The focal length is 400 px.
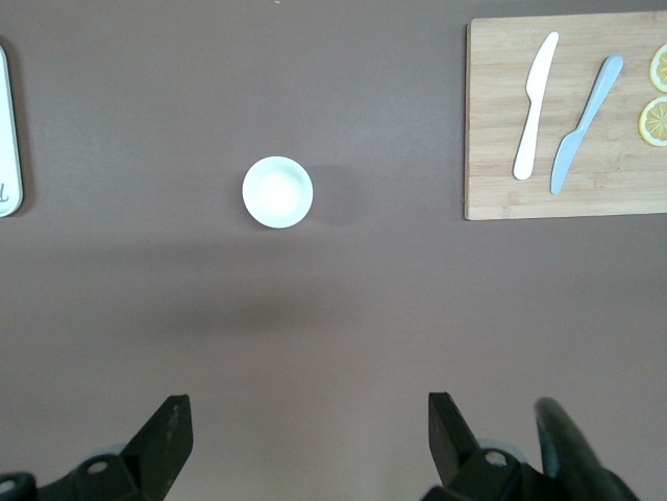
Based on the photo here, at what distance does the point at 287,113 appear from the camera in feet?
1.630

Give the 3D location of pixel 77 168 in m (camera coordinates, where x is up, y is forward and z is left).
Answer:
(0.105, 0.504, 0.326)

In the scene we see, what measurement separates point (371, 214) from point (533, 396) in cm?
34.8

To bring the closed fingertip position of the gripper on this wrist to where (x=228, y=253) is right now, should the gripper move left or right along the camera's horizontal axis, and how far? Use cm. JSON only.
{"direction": "left", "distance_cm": 12.9}

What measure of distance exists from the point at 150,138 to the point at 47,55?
15.0 cm

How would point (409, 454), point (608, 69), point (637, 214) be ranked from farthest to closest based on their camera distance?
point (409, 454)
point (637, 214)
point (608, 69)

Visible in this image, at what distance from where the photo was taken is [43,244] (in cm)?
52.0

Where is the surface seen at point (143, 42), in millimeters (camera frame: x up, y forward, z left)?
(252, 479, 231)

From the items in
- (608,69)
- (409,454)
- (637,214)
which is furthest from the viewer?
(409,454)

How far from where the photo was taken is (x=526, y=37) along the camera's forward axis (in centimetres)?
47.5

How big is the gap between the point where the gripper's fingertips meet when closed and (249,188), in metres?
0.340

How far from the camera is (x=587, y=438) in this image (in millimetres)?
584

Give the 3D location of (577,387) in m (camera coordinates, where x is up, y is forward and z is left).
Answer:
(-0.192, 0.568, -0.344)

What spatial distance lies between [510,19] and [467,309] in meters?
0.361

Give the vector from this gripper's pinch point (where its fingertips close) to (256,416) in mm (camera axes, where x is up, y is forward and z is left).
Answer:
(-172, 403, 101)

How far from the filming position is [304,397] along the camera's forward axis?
56.3 centimetres

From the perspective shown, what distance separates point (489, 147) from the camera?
498 millimetres

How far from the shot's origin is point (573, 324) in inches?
21.69

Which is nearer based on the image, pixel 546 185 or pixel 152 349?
pixel 546 185

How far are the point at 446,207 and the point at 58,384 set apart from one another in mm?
580

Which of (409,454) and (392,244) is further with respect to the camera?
(409,454)

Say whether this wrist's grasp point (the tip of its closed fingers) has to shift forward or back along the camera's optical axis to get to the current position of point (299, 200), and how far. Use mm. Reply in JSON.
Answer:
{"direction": "forward", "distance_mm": 318}

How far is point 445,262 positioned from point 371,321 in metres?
0.126

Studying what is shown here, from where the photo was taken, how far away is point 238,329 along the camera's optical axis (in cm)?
54.4

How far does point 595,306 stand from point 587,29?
1.150 ft

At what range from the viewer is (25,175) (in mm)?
504

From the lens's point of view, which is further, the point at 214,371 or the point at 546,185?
the point at 214,371
